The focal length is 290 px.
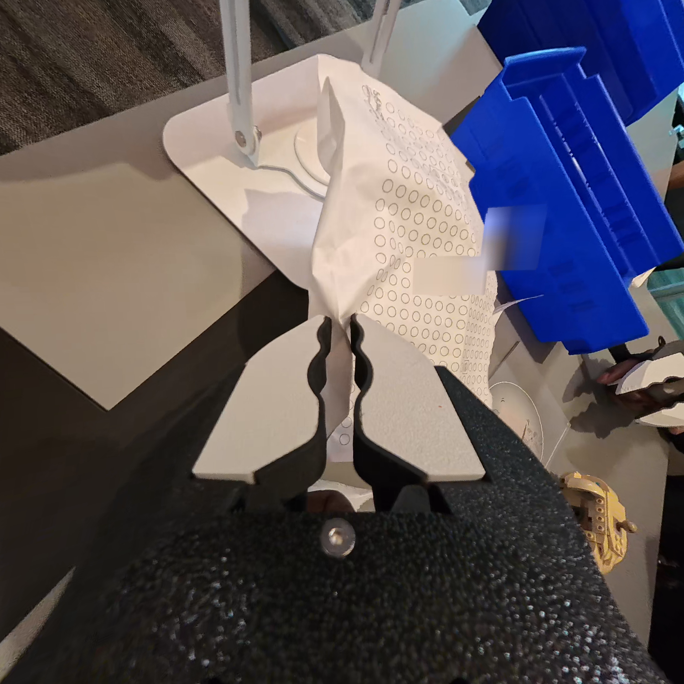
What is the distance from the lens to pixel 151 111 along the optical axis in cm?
20.7

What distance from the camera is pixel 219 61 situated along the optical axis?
1.151m

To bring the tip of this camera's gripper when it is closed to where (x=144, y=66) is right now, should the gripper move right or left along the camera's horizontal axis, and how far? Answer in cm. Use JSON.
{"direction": "left", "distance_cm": 70.0}

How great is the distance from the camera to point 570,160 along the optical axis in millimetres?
393

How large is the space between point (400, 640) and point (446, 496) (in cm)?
2.6

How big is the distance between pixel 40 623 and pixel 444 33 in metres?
0.690

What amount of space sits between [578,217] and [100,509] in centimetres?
41.8

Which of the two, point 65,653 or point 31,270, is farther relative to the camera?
point 31,270

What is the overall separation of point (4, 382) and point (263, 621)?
19.8 cm

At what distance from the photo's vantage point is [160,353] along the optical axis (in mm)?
182

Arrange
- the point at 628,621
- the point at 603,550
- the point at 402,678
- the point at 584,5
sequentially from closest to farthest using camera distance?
the point at 402,678, the point at 603,550, the point at 628,621, the point at 584,5

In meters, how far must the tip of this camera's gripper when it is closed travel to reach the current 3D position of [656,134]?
1.615

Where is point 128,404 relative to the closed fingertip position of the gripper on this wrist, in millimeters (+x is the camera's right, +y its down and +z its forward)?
(-126, 48, 27)

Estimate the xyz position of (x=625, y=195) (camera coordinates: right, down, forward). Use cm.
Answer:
(37.2, -19.2, 37.6)

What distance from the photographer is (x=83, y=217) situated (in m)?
0.177

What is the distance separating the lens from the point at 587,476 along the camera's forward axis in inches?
11.97

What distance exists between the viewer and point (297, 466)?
6.8 centimetres

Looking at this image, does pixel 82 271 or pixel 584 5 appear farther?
pixel 584 5

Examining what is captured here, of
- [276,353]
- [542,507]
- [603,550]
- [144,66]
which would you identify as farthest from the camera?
[144,66]

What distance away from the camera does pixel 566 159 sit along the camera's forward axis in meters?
0.395

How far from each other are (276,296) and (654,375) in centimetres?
41.6

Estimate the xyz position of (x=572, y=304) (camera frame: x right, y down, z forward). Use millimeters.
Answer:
(248, -40, 308)

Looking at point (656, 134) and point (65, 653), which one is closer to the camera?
point (65, 653)

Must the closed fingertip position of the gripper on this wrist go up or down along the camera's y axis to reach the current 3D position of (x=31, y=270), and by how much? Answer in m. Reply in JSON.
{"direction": "up", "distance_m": 0.029}

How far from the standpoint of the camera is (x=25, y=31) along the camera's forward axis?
2.902 ft

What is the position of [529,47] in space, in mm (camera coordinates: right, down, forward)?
(300, -470, 458)

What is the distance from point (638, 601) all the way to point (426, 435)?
1.769 feet
